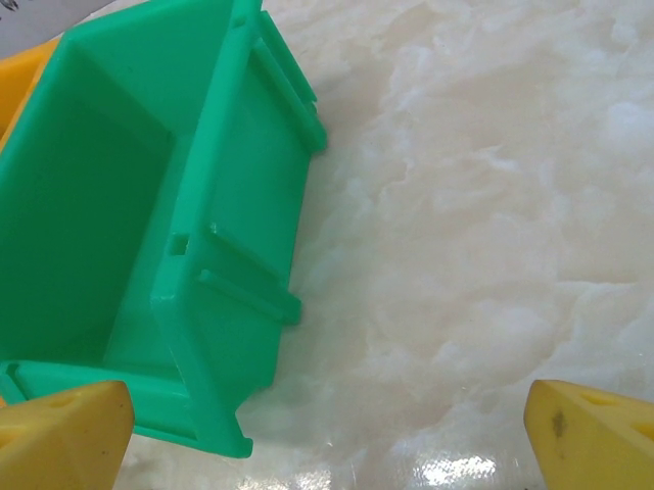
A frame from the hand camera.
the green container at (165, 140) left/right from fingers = Left: 10.0 cm.
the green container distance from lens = 24.6 cm.
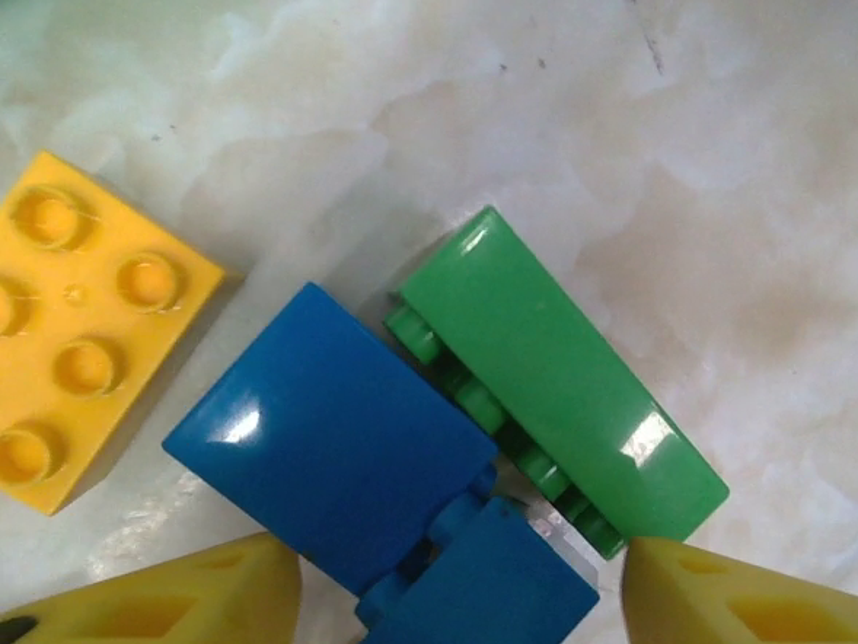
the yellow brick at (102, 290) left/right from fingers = Left: 5.5 cm.
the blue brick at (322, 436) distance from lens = 8.2 cm.
